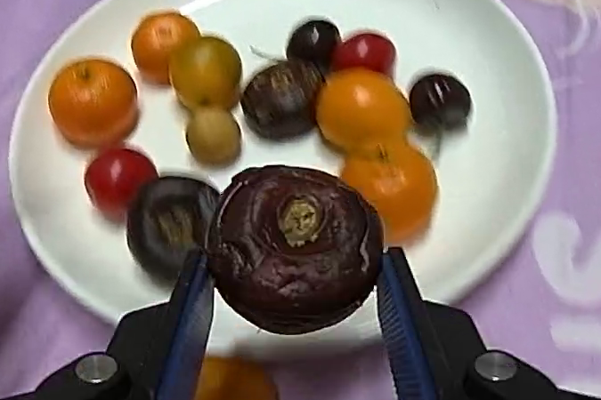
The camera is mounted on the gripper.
**Is the dark wrinkled fruit at (x=279, y=97) narrower than 5 cm or not?
Options: Yes | No**
Yes

**Which horizontal direction does the dark purple wrinkly fruit at (x=294, y=242) take toward the orange at (x=91, y=93) in this image, right or left?
Options: right | left**
left

**When the orange at (x=91, y=93) is moved to the dark wrinkled fruit at (x=279, y=97), does it go right or left in the photo?
Options: right | left**
right

**in the photo, does the dark purple wrinkly fruit at (x=294, y=242) have to go down or up to get to the orange at (x=91, y=93)?
Options: down | up**
up

**In this gripper camera view, is the dark purple wrinkly fruit at (x=294, y=242) too wide to fit between fingers that open to 2 cm?
Options: Yes | No**
Yes

**From the dark wrinkled fruit at (x=279, y=97), is the dark purple wrinkly fruit at (x=294, y=242) down or up in the frame?
Options: up | down**
down

